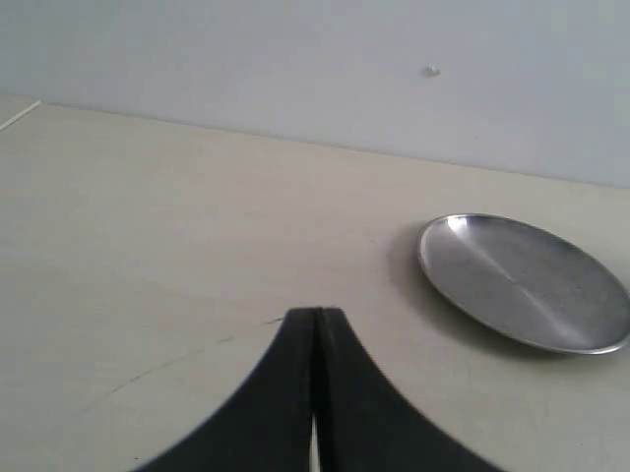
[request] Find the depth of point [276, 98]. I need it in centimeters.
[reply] about 71 cm
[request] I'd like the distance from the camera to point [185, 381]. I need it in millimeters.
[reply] about 333 mm
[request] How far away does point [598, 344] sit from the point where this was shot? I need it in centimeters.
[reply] about 41 cm
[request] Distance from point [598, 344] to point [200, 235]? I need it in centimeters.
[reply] about 37 cm
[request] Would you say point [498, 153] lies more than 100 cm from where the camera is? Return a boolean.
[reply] false
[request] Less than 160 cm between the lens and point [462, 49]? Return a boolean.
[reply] true
